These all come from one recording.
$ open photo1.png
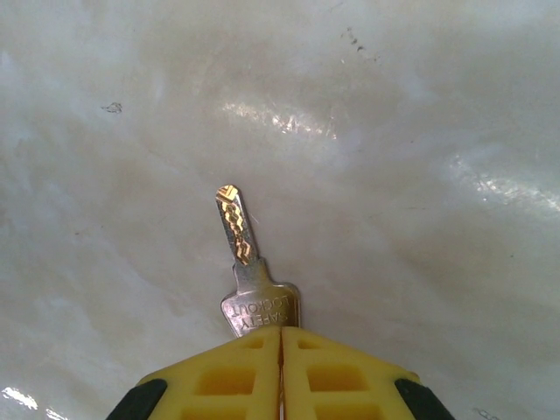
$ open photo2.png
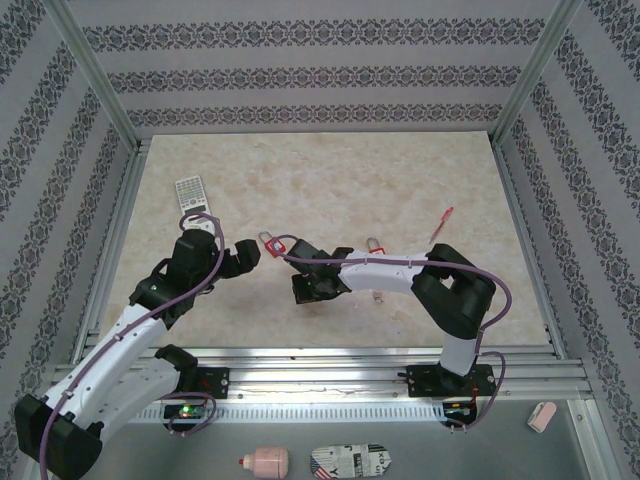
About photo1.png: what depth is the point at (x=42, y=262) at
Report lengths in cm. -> 12.5 cm
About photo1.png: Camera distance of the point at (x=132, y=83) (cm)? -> 10.1 cm
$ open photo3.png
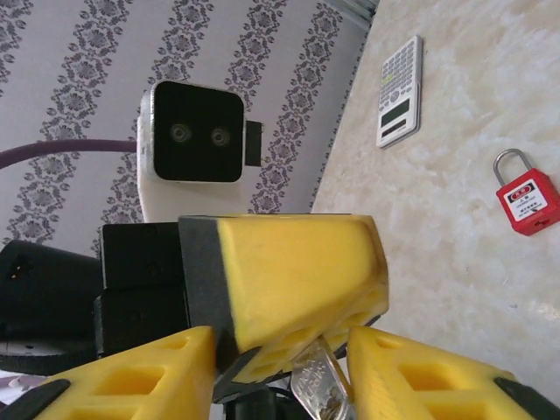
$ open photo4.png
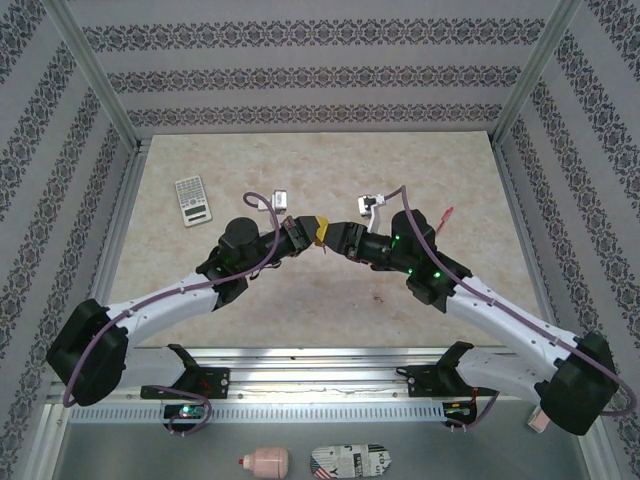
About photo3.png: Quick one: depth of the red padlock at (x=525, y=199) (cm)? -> 29.5 cm
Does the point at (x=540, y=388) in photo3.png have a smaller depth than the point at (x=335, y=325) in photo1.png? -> nope
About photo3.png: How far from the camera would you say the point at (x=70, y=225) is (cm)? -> 62.4 cm
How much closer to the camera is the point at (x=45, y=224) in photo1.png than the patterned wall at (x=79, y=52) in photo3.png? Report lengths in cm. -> 48.1 cm
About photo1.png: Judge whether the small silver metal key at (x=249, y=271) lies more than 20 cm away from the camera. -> nope
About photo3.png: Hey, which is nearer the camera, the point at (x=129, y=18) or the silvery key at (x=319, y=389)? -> the silvery key at (x=319, y=389)
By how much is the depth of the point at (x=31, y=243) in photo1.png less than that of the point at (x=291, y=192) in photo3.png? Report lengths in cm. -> 65.0 cm
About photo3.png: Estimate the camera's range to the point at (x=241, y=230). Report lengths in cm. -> 8.7 cm
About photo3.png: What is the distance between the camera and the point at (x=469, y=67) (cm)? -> 42.6 cm
